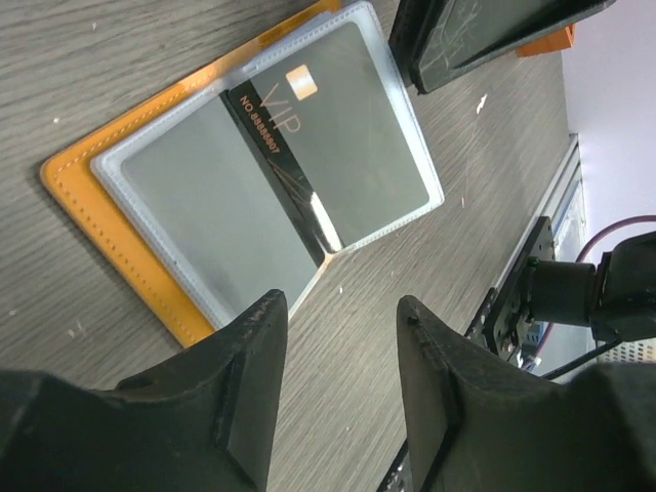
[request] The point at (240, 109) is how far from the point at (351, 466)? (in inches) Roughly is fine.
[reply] Roughly 8 in.
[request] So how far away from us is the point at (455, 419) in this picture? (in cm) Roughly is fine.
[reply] Roughly 7 cm.
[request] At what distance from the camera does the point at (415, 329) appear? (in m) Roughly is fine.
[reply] Roughly 0.11 m.
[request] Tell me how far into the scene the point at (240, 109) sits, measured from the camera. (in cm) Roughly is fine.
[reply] Roughly 17 cm.
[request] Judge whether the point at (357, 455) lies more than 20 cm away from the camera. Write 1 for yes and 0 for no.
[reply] 1
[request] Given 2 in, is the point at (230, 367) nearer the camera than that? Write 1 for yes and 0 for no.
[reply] 0
